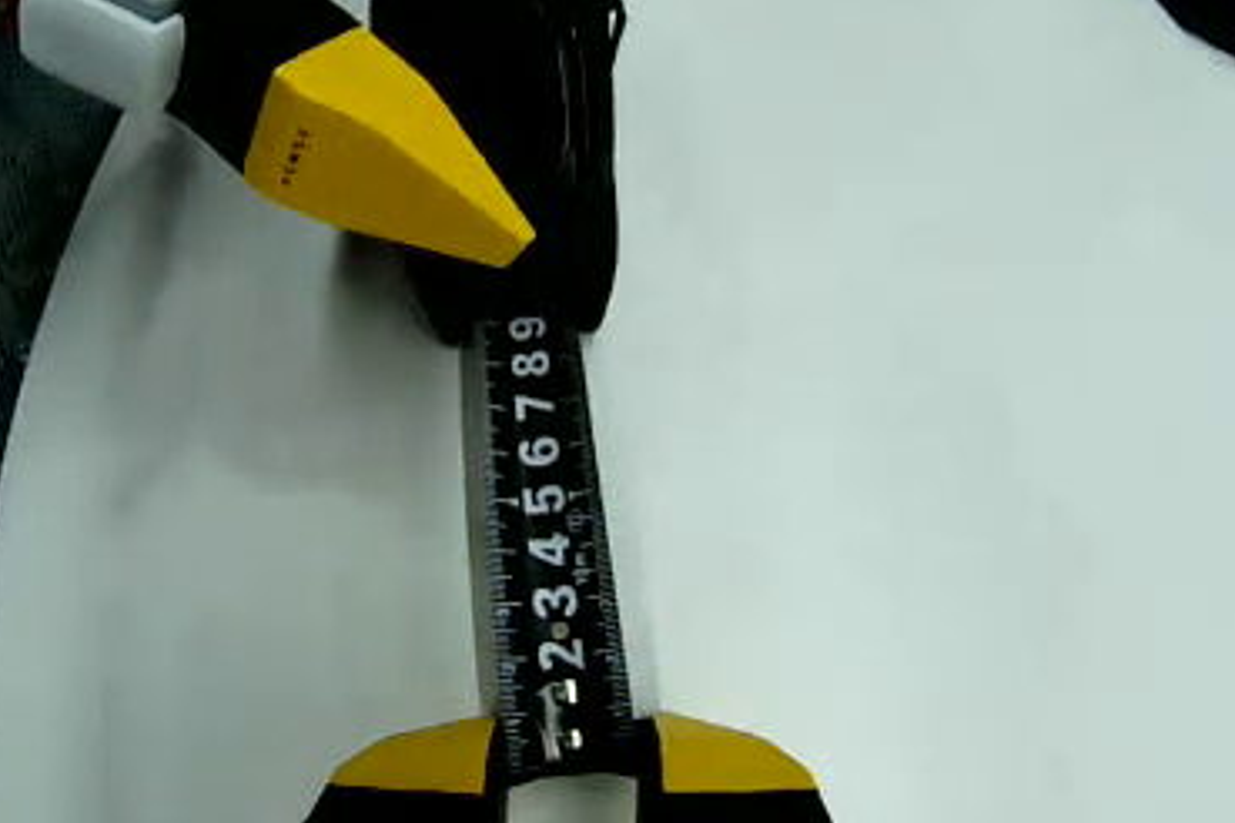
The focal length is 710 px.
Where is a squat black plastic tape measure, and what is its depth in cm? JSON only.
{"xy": [560, 700], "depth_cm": 10.7}
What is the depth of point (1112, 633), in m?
0.127
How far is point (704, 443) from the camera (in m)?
0.155
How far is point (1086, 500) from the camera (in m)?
0.144
